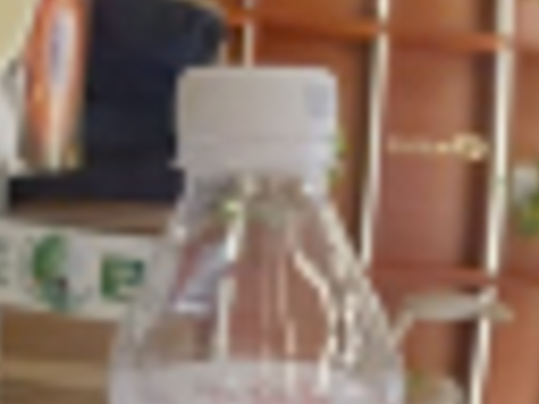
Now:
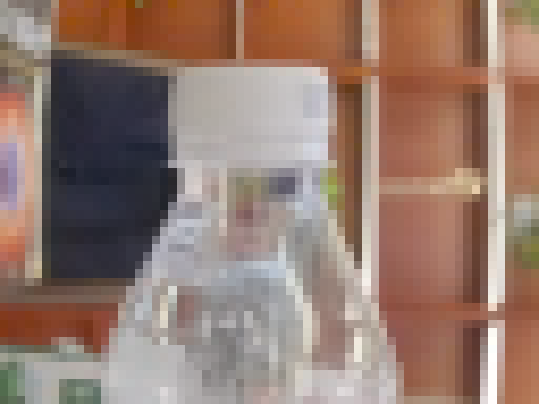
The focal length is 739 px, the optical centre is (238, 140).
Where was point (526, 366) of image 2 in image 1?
[517, 333]
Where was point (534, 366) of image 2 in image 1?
[525, 334]
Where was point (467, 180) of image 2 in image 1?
[469, 146]
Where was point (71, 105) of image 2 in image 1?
[96, 26]
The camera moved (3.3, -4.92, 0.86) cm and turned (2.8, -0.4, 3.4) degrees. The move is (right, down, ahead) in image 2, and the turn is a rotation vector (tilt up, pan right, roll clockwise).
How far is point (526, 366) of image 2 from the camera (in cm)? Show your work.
Same point in image 1: (517, 333)
Lens distortion: too large to triangulate
Depth by eye ≈ 233.5 cm
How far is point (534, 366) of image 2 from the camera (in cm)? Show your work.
Same point in image 1: (525, 334)
Lens distortion: too large to triangulate
Depth by eye ≈ 233.5 cm
